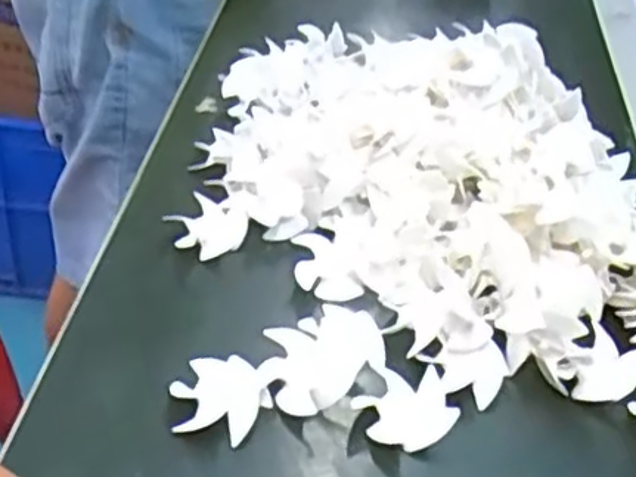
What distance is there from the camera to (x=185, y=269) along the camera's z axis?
461 millimetres

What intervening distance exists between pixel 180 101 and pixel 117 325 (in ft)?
0.68

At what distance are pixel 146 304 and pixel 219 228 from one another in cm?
6.0

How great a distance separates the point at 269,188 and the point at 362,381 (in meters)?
0.13

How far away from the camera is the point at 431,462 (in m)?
0.37

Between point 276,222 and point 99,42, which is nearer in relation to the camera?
point 276,222

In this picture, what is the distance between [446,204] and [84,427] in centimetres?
20.9

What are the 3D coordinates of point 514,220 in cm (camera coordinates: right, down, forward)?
(9.4, -0.9, 43.5)

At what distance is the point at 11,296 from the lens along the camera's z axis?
147.6 cm

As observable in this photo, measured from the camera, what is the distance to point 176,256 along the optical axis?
18.22 inches

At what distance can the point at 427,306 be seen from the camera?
42.1cm

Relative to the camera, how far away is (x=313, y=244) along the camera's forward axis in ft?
1.50

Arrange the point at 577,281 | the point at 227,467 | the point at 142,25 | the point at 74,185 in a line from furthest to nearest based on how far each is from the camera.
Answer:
the point at 74,185 > the point at 142,25 > the point at 577,281 > the point at 227,467

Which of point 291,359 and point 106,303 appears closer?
point 291,359

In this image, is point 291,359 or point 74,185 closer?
point 291,359

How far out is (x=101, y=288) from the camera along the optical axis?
1.472 feet

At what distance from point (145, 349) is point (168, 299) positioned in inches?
1.41

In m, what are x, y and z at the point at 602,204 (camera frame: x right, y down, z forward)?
(0.140, -0.017, 0.445)

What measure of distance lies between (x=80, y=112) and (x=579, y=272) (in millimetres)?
507

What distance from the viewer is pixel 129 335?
424mm

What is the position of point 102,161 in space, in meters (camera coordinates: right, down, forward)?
(-0.192, -0.068, 0.798)

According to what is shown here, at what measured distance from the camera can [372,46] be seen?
0.59 m

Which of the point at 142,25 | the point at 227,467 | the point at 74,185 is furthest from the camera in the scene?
the point at 74,185
